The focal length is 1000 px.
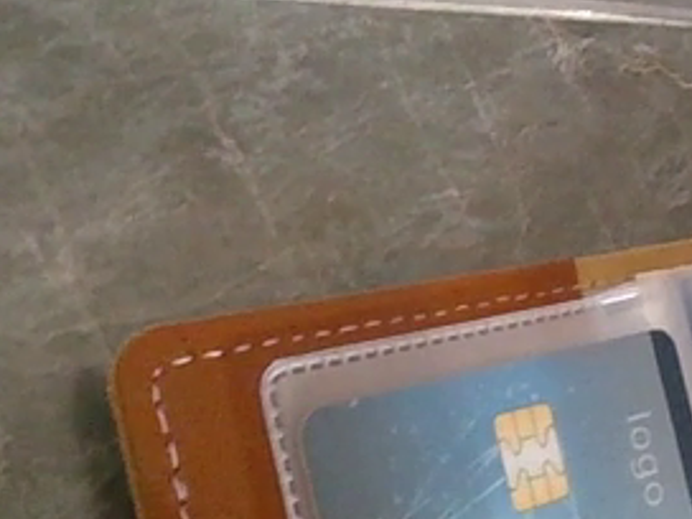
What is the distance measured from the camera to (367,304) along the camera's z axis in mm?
104

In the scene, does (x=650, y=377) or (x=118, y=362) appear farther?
(x=650, y=377)

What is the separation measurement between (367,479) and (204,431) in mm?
17

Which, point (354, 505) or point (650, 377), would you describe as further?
point (650, 377)

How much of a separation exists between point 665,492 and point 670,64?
2.53 inches

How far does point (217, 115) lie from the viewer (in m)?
0.11

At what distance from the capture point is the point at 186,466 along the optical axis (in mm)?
91

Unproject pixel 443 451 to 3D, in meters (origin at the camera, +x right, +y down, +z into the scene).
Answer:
(0.010, 0.020, 0.103)

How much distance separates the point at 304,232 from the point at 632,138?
52mm

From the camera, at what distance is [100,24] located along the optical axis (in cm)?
11.1

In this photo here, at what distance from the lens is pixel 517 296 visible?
114mm

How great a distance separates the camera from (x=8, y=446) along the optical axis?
9.7 cm

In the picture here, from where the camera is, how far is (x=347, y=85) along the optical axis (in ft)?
0.40

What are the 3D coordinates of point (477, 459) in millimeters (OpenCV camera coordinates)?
(14, 21, 105)

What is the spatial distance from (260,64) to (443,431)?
0.152 ft

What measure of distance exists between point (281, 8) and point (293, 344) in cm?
4.3

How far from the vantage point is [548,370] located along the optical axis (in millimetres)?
112

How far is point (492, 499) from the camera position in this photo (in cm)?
10.4

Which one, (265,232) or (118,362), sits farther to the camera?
(265,232)

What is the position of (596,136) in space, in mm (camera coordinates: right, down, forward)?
(34, -17, 135)
